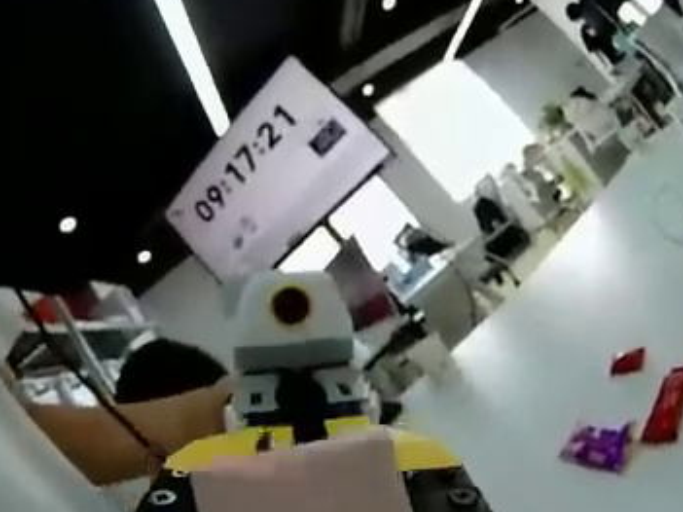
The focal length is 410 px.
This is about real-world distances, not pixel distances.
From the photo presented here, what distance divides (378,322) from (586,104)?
3.075 meters

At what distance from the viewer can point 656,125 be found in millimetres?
2946

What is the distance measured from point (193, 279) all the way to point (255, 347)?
4.764 m

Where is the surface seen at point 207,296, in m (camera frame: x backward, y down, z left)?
(-4.640, 0.490, 1.565)

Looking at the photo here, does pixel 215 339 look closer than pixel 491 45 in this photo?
Yes

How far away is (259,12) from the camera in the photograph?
284.2 centimetres

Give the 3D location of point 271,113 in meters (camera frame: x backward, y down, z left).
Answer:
(-0.959, -0.348, 0.169)

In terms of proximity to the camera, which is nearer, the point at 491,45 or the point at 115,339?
the point at 115,339

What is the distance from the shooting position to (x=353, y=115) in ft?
2.975

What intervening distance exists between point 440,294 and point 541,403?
1.990 metres

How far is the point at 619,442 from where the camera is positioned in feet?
0.834

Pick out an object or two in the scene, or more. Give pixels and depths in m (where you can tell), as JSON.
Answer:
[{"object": "purple pack", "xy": [592, 444], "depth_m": 0.278}, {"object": "red bar", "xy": [668, 403]}, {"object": "clock screen", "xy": [275, 164], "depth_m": 0.992}]

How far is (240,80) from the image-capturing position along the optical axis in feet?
11.305

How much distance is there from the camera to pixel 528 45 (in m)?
5.208

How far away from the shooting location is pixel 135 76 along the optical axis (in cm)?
248.7

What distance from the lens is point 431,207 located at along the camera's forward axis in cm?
519.1

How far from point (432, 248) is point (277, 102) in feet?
13.253

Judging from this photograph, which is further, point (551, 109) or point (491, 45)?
point (491, 45)
